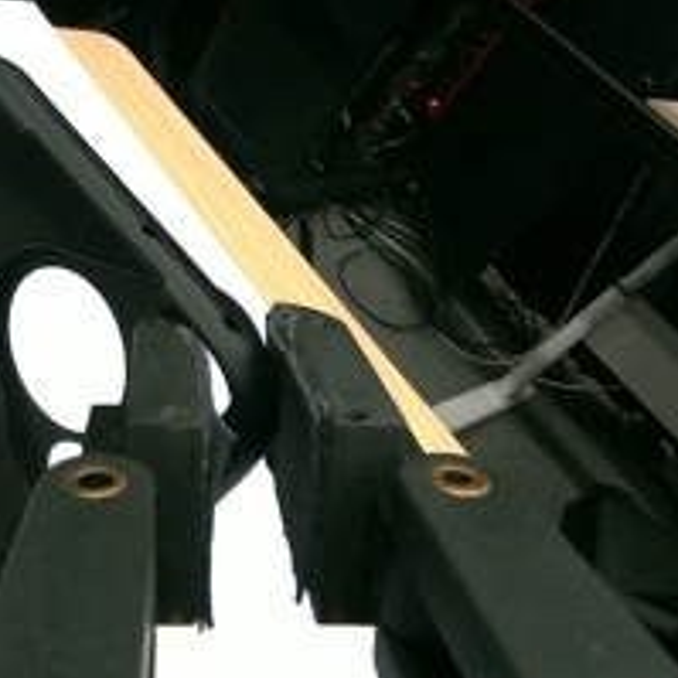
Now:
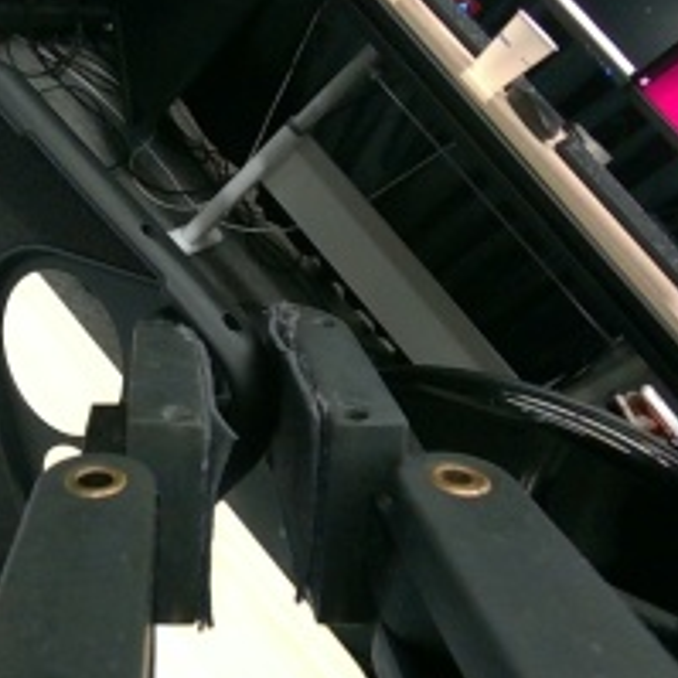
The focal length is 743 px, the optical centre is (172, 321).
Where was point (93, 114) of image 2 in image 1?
[401, 272]
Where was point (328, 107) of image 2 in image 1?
[661, 268]
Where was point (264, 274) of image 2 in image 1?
[579, 429]
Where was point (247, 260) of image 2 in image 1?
[560, 415]
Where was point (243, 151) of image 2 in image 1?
[556, 305]
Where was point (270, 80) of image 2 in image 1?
[589, 237]
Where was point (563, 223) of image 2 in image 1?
out of view
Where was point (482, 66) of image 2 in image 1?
out of view
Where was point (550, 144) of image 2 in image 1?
out of view
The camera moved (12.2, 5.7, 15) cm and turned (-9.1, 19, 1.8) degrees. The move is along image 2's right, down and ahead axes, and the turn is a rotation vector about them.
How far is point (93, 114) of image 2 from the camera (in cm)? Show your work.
Same point in image 1: (401, 272)
Lens distortion: small
With the camera's turn undone = (401, 272) rotated by (9.1, -19, -1.8) degrees = (146, 152)
Disparity in x = 146 - 93 = 53 px
Pixels from centre = 146 - 172 = -26 px
Depth = (focal length · move right - pixels from centre · move ahead) / disparity = (743 · 12.2 - (-26) · 15) / 53 = (9064.6 - (-390)) / 53 = 9454.6 / 53 = 178.4 cm
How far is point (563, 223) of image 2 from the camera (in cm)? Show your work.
Same point in image 1: out of view, so can't triangulate
Depth by eye ≈ 82.2 cm
